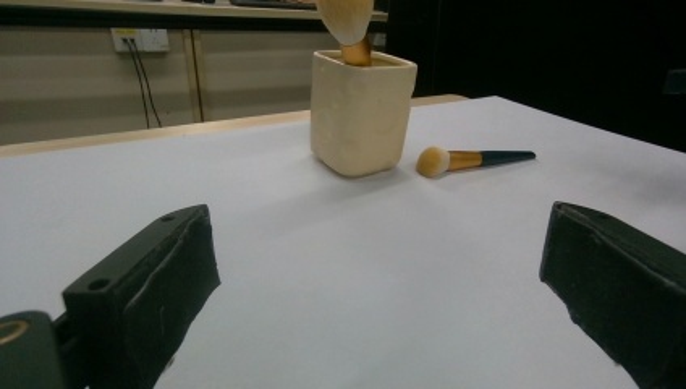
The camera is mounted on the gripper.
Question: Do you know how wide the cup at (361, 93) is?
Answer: Probably around 99 mm.

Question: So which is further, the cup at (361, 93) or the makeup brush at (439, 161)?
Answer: The makeup brush is further away.

